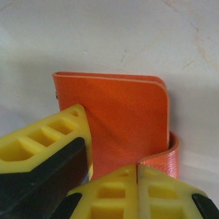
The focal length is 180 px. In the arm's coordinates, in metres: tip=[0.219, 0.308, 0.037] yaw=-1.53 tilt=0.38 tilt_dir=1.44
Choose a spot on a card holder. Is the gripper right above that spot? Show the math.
Card holder: pixel (122, 114)
Where the gripper would land: (145, 159)
Gap right in the picture ≈ -0.014 m
Gap up in the picture ≈ 0.027 m
Picture right, in the arm's axes = (cos(yaw), sin(yaw)) = (cos(-1.53), sin(-1.53)) = (0.041, -0.999)
Picture up, in the arm's axes = (-sin(yaw), cos(yaw)) = (0.999, 0.041)
Move = gap right × picture right + gap up × picture up = -0.014 × (0.041, -0.999) + 0.027 × (0.999, 0.041) = (0.026, 0.015) m
New position = tip + move = (0.219, 0.308) + (0.026, 0.015) = (0.245, 0.323) m
Distance to move = √(0.026² + 0.015²) = 0.030 m
Lined up (within 0.02 m)? 0.030 ≥ 0.02, so no
